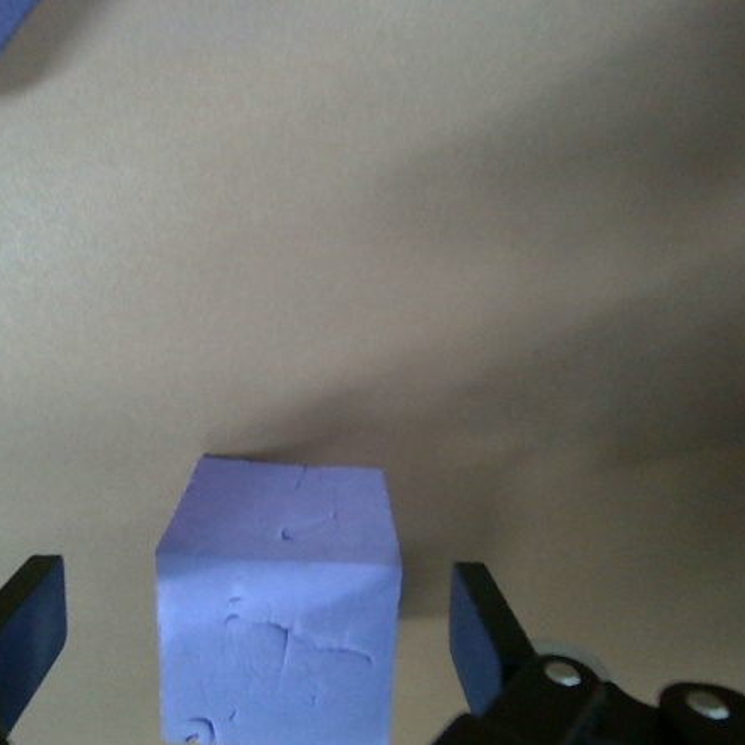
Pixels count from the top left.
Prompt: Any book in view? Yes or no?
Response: No

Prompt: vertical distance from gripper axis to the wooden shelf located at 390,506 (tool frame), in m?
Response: I don't see the wooden shelf anywhere in the frame.

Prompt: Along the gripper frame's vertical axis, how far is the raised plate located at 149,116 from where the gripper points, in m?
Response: I can't spot any raised plate.

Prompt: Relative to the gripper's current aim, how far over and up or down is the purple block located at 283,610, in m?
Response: 0.006m right, then 0.004m down

